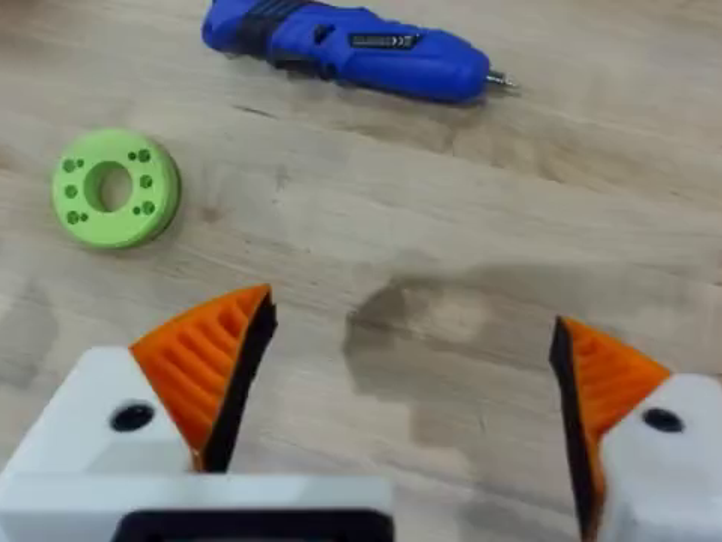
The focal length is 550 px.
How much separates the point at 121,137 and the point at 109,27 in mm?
101

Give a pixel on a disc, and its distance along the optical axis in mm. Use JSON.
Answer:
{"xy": [115, 190], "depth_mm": 429}

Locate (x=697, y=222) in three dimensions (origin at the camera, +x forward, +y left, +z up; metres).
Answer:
(0.379, -0.238, 0.035)

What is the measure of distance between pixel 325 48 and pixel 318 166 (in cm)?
8.3

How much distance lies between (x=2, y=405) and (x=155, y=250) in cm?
16.7

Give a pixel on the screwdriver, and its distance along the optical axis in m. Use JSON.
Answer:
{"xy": [348, 48], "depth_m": 0.371}

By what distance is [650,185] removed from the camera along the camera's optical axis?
1.260ft

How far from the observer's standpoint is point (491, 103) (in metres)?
0.401

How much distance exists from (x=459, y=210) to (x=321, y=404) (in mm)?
174

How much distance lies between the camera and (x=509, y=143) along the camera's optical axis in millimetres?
398

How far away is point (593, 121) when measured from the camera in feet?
1.284

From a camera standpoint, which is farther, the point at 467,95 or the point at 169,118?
the point at 169,118

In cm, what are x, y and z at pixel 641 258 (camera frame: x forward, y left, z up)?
(38.2, -19.9, 0.9)

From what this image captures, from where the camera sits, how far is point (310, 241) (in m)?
0.412

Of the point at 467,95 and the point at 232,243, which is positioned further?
the point at 232,243

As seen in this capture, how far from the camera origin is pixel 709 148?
38.0 cm

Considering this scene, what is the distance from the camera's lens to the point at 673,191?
0.382 m

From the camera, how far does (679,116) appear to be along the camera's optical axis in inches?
15.13
